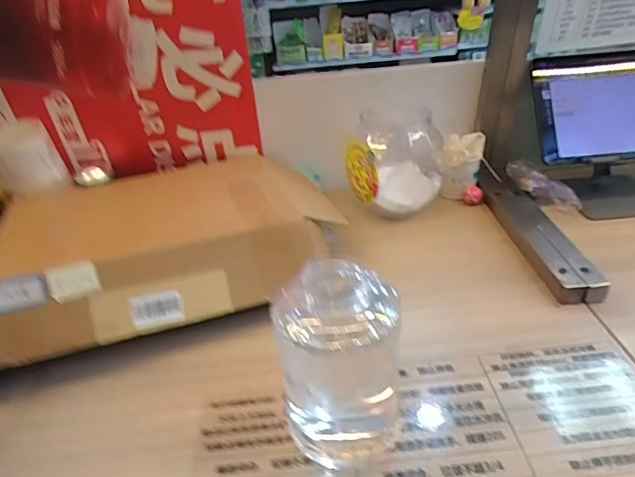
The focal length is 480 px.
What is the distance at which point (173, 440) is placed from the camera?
43.6 centimetres

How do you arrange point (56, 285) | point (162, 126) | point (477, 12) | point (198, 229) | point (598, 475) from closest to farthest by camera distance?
point (598, 475) → point (56, 285) → point (198, 229) → point (162, 126) → point (477, 12)

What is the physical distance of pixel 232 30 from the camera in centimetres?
66.8

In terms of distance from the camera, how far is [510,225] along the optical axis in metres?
0.681

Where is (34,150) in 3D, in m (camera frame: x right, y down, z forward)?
(-0.398, -0.125, 0.683)

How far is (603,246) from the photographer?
2.111 ft

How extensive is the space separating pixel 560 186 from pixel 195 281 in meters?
0.550

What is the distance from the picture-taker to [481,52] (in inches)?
92.27

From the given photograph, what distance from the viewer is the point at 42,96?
0.695m

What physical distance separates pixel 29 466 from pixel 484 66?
0.732m

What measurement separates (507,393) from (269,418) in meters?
0.223

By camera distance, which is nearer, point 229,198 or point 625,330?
point 625,330

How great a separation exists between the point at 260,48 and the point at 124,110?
1765mm

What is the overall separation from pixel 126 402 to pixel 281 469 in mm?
178

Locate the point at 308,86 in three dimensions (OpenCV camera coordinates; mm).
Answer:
(-13, -207, 657)

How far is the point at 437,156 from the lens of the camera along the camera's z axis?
71.2cm

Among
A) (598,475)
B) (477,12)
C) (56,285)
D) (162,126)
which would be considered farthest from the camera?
(477,12)

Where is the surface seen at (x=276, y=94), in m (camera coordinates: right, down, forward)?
(-0.055, -0.190, 0.641)

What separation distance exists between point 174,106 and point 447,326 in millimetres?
498

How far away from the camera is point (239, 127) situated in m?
0.744

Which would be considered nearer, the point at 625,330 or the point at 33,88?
the point at 625,330

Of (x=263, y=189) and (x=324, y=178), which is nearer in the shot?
(x=263, y=189)

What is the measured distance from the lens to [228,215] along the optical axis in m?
0.619
